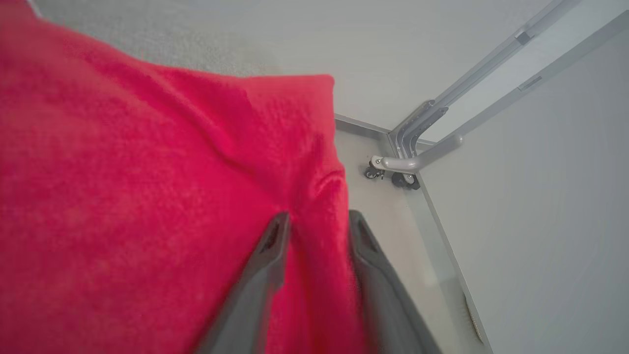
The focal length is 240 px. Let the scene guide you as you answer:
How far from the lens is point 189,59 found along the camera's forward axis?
177mm

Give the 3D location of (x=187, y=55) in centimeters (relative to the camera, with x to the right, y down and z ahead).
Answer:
(-9.5, -10.6, 17.9)

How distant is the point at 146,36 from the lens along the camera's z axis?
0.166m

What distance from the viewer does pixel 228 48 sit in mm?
214

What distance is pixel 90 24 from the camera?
145 mm

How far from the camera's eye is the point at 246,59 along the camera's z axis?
0.223 m

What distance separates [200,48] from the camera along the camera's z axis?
192 mm

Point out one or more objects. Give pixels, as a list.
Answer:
- garment [148, 197]

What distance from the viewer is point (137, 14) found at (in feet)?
0.571

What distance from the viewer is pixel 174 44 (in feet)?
0.581

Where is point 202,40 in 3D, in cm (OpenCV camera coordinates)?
(-9.3, -13.1, 19.9)
